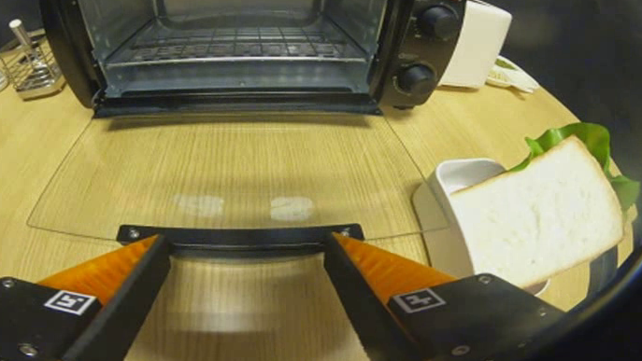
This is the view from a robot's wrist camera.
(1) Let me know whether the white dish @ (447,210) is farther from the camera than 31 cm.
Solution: no
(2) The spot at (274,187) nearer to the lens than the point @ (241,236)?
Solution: no
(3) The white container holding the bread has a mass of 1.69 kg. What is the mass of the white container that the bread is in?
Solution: The white container has a mass of 1.69 kg.
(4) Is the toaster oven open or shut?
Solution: Open
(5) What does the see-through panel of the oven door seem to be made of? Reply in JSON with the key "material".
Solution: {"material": "glass"}
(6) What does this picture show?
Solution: A gripper holds the handle of a toaster oven's lowered glass door above a wooden table, with a slice of white bread and green leaves in a white container on the right.
